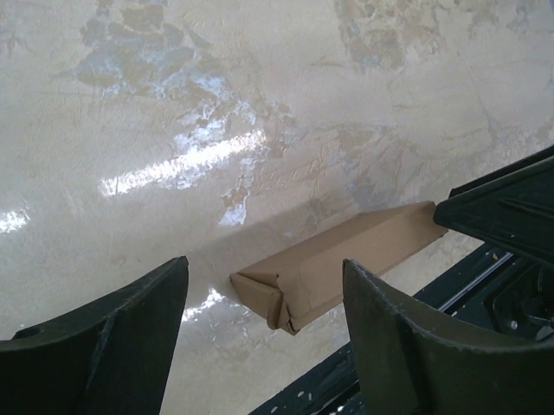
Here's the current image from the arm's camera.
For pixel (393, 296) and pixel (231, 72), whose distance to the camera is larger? pixel (231, 72)
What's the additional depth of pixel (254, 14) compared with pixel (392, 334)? 194 mm
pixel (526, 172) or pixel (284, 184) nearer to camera pixel (526, 172)
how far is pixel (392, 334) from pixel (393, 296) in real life 18 mm
